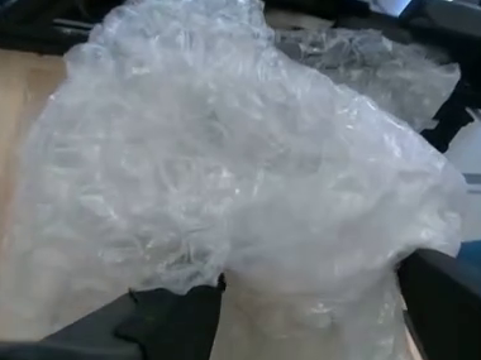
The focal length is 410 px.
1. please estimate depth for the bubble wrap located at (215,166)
10.3cm
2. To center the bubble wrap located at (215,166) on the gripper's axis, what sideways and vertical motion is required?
Left 2.6cm / up 2.6cm
